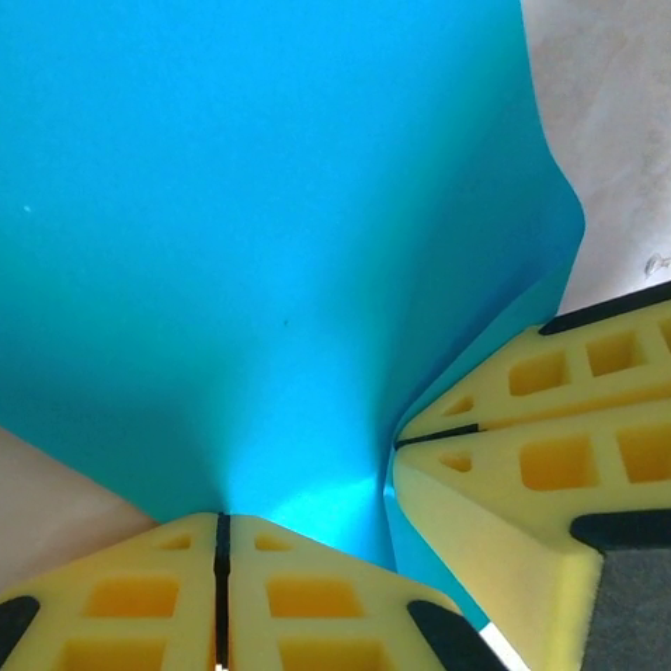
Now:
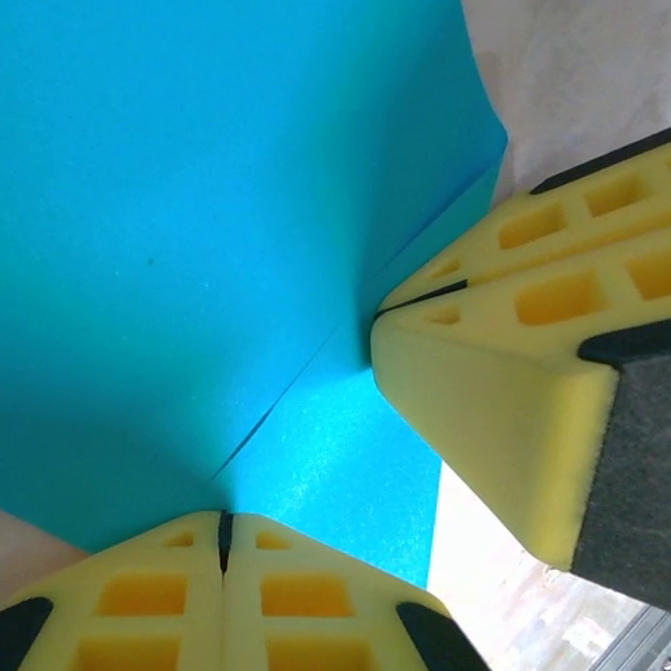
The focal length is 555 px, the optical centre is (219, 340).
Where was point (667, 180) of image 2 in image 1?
moved
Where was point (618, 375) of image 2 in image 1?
moved
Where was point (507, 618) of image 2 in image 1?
hidden
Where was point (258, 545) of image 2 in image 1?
on the gripper
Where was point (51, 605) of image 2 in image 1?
on the gripper
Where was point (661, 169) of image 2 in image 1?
moved
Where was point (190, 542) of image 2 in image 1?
on the gripper
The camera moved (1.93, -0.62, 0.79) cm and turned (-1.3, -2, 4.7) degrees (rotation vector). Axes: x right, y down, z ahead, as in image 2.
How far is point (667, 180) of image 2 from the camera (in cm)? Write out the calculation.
Match in image 1: it moved, so can't triangulate
Estimated depth: about 7.8 cm
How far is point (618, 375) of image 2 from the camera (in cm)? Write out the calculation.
Match in image 1: it moved, so can't triangulate
Estimated depth: about 5.7 cm
